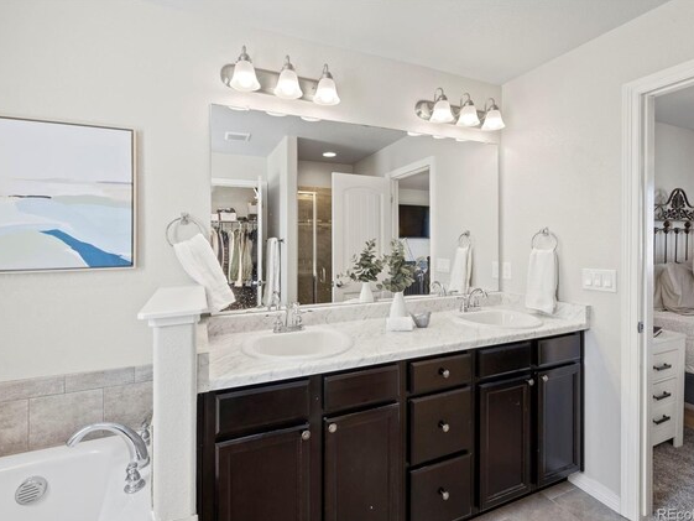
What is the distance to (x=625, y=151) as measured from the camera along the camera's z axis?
6.10 ft

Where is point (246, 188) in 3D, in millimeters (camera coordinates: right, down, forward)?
(-522, -373, 1885)

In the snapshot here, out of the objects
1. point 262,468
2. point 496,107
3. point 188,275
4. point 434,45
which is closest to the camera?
point 262,468

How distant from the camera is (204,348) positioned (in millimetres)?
1288

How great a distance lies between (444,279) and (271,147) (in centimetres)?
139

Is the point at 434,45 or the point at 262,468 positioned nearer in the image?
the point at 262,468

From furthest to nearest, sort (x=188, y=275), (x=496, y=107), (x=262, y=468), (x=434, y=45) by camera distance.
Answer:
(x=496, y=107), (x=434, y=45), (x=188, y=275), (x=262, y=468)

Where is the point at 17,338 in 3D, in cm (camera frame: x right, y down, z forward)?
(-136, 32, 148)

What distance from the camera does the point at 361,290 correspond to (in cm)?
218

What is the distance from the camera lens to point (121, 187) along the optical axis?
1610mm

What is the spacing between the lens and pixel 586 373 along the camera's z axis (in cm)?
208

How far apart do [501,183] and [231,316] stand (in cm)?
200

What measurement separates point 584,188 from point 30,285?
2.75m

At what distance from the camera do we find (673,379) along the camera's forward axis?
2.46m

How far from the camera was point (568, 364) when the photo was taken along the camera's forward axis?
2.04m

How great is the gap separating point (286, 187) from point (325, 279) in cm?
56

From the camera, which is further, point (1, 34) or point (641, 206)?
point (641, 206)

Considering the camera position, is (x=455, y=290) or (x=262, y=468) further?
(x=455, y=290)

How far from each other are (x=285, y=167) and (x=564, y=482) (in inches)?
94.6

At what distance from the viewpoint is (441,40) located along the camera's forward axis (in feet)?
6.54

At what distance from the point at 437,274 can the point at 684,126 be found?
3198 millimetres

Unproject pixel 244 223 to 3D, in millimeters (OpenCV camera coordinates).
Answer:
(-534, -192, 1881)

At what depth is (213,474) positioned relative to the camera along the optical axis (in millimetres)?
1240
